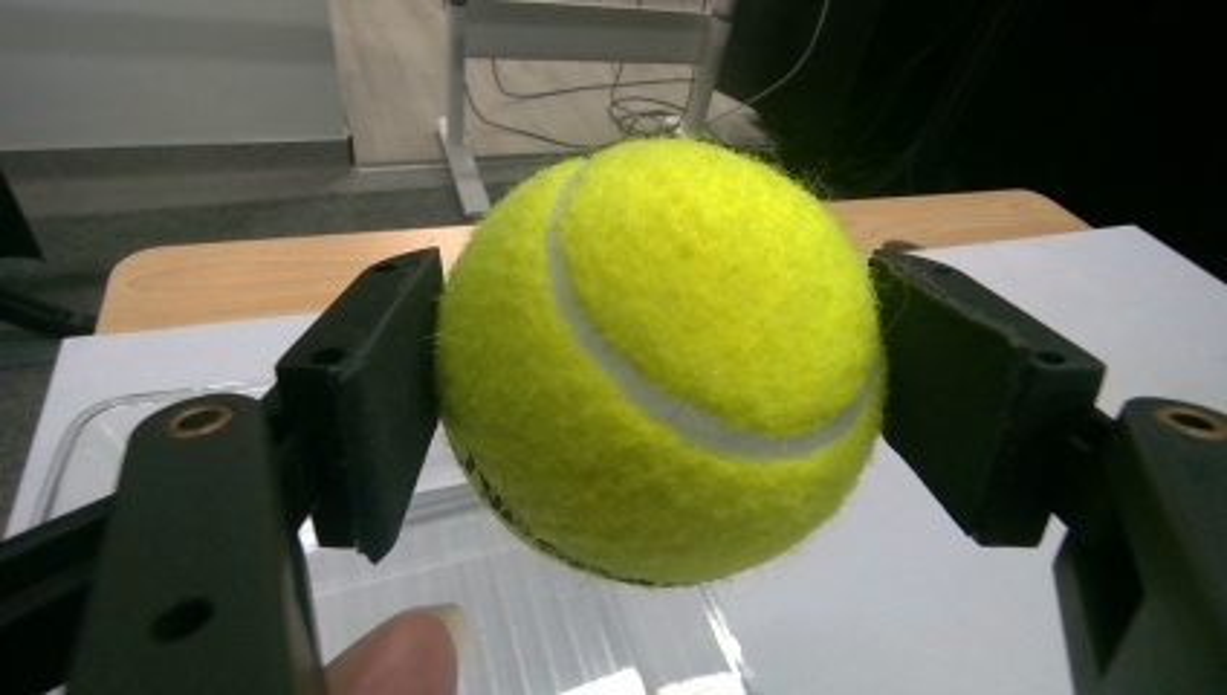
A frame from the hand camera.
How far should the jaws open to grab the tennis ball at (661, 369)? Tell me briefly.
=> Approximately 5.5 cm.
